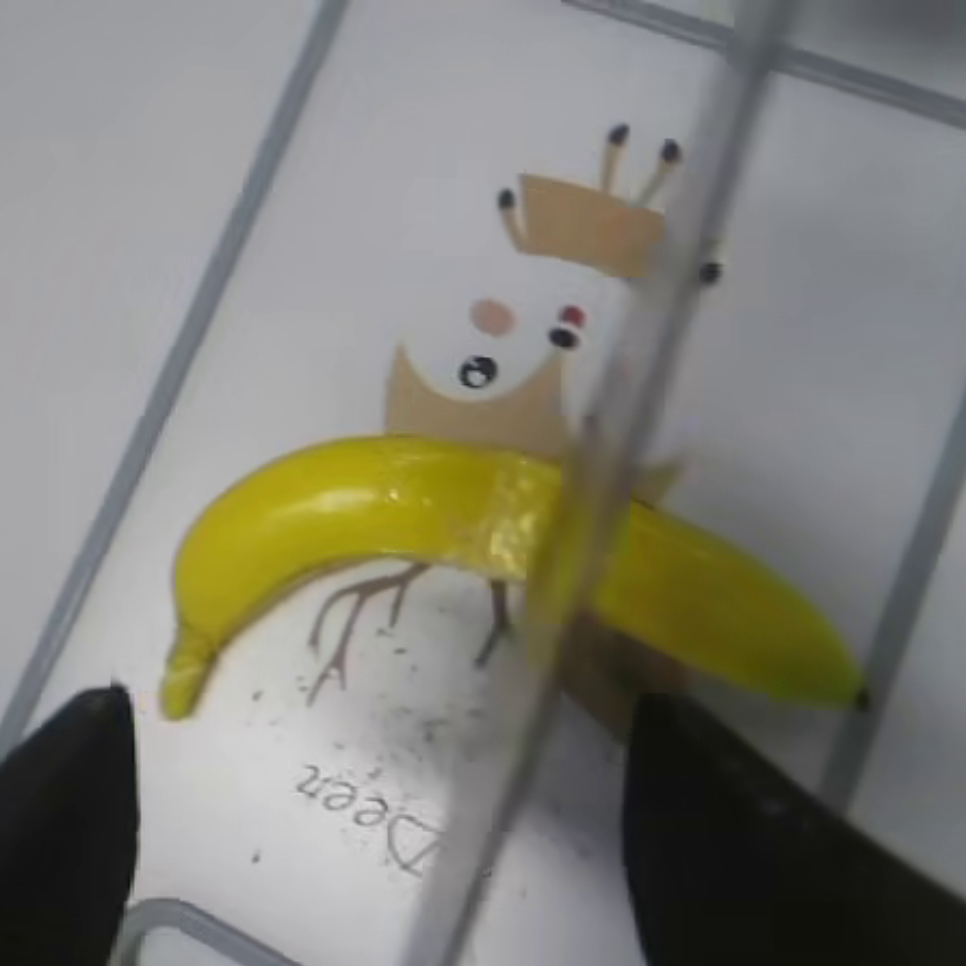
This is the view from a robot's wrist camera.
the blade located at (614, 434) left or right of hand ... Right
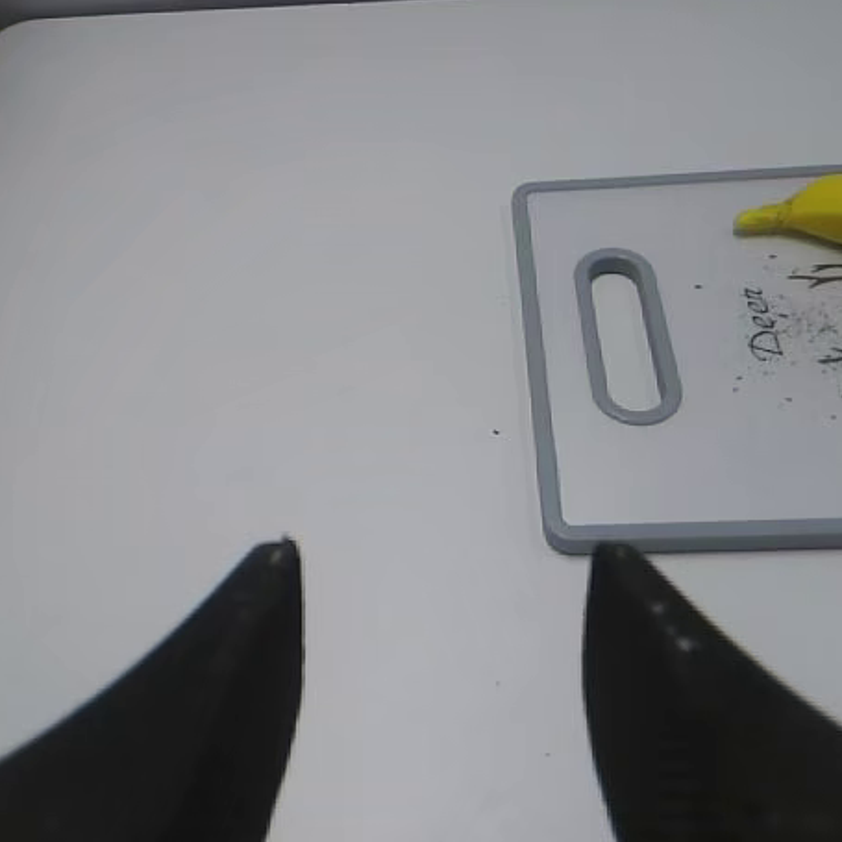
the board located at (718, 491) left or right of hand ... Right
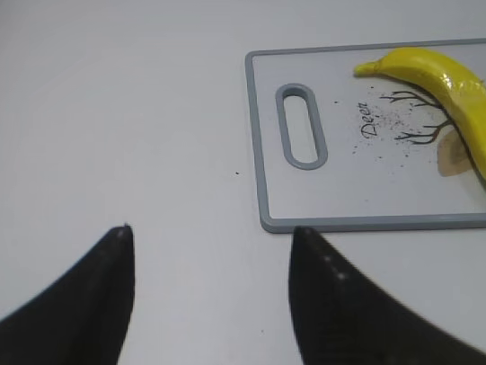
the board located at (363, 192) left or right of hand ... Right
